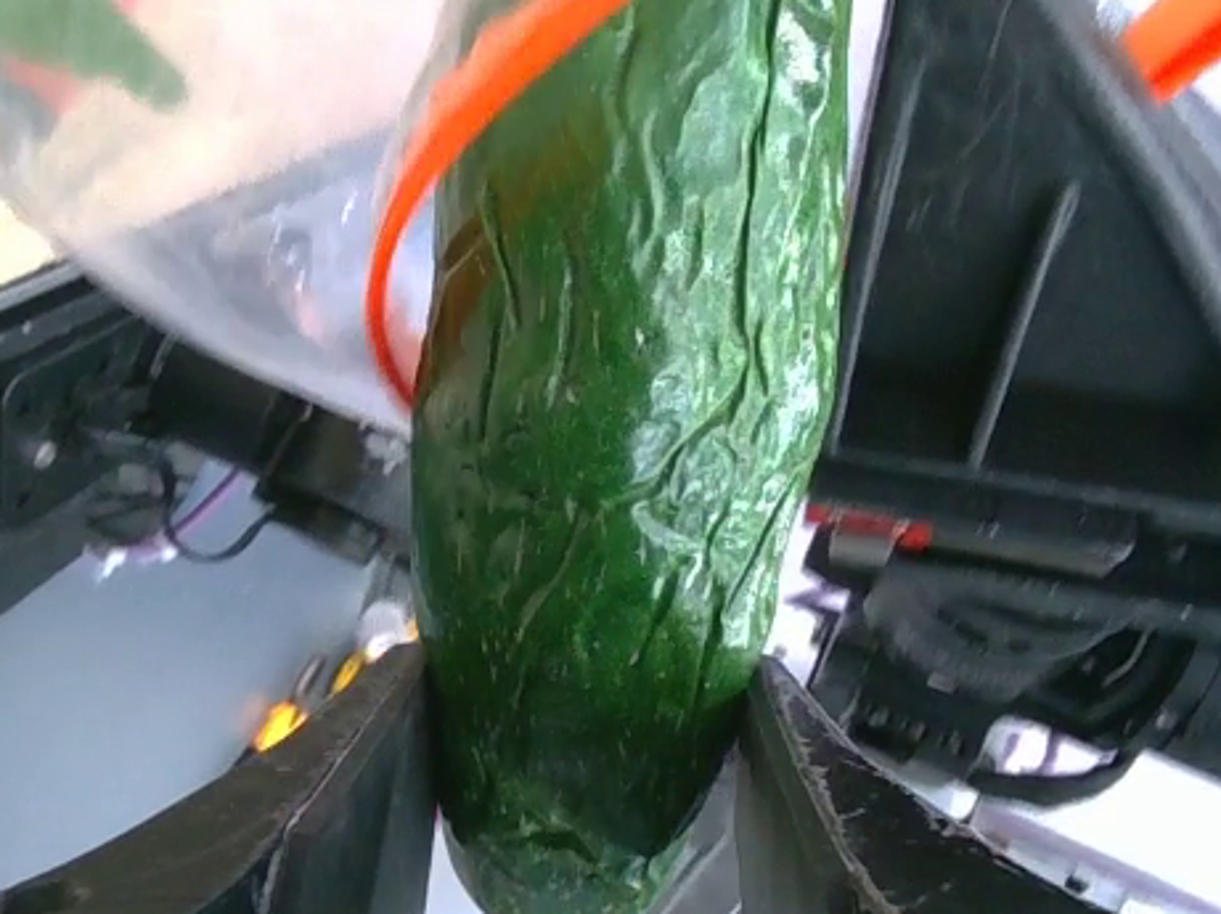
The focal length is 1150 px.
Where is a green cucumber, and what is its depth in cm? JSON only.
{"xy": [634, 321], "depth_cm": 10.8}
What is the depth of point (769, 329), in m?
0.112
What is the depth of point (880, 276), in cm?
15.4
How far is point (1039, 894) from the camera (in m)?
0.069
